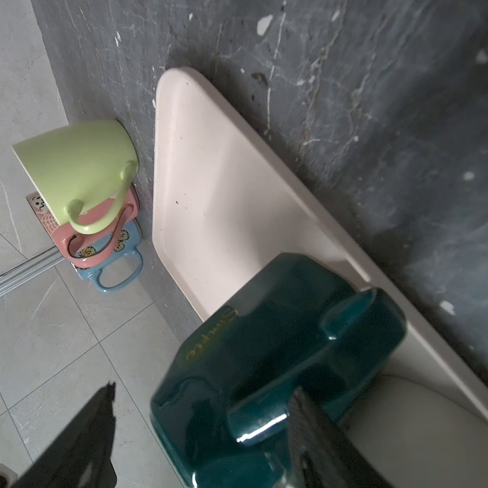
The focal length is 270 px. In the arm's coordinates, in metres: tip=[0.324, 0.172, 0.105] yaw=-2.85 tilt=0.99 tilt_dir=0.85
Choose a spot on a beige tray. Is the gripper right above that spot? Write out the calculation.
Beige tray: at (236, 210)
Where the gripper would land: (356, 263)
Offset right in the picture ≈ -0.080 m
Offset up in the picture ≈ -0.034 m, after correcting for the viewing angle (in raw pixels, the point is above the landing spot)
Picture right, in the arm's axes = (cos(yaw), sin(yaw)) = (cos(-2.85), sin(-2.85)) = (-0.958, -0.287)
Picture up, in the arm's axes = (-sin(yaw), cos(yaw)) = (0.287, -0.958)
Move = offset right × picture right + offset up × picture up = -0.080 × (-0.958, -0.287) + (-0.034) × (0.287, -0.958) = (0.067, 0.056) m
New position = tip + move = (0.324, 0.172) + (0.067, 0.056) = (0.391, 0.228) m
Distance to move = √(0.067² + 0.056²) = 0.087 m
Lined up (within 0.02 m)? 0.087 ≥ 0.02, so no
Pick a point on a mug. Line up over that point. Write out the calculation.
Mug: at (78, 161)
Where the gripper would land: (356, 263)
Offset right in the picture ≈ -0.230 m
Offset up in the picture ≈ -0.057 m, after correcting for the viewing angle (in raw pixels, the point is above the landing spot)
Picture right, in the arm's axes = (cos(yaw), sin(yaw)) = (cos(-2.85), sin(-2.85)) = (-0.958, -0.287)
Picture up, in the arm's axes = (-sin(yaw), cos(yaw)) = (0.287, -0.958)
Move = offset right × picture right + offset up × picture up = -0.230 × (-0.958, -0.287) + (-0.057) × (0.287, -0.958) = (0.204, 0.121) m
New position = tip + move = (0.324, 0.172) + (0.204, 0.121) = (0.528, 0.293) m
Distance to move = √(0.204² + 0.121²) = 0.237 m
Lined up before moving (within 0.02 m)? 0.237 ≥ 0.02, so no
